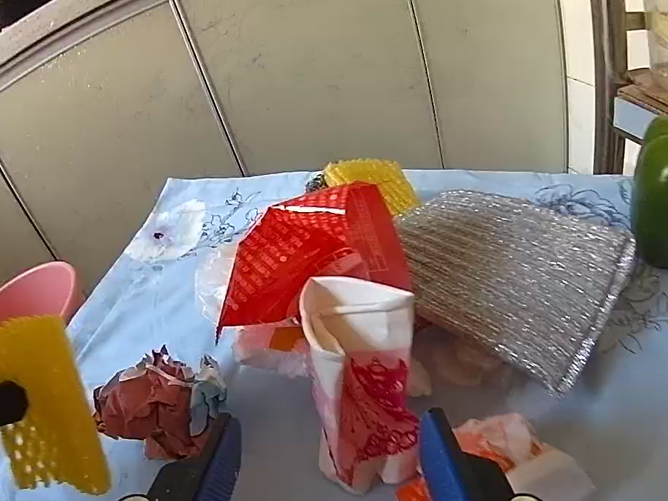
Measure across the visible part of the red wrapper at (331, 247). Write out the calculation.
True size ≈ 6.8 cm
Opposite edges: (231, 272), (395, 232)
Apparent size = √((395 − 231)² + (272 − 232)²) = 169 px
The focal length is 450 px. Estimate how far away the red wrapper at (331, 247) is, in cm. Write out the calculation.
Depth = focal length × true size / apparent size = 450 × 6.8 / 169 = 18.1 cm
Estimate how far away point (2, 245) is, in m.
0.68
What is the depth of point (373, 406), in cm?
17.4
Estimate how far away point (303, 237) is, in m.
0.18
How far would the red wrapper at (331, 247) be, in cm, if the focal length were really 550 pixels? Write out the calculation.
Depth = focal length × true size / apparent size = 550 × 6.8 / 169 = 22.1 cm
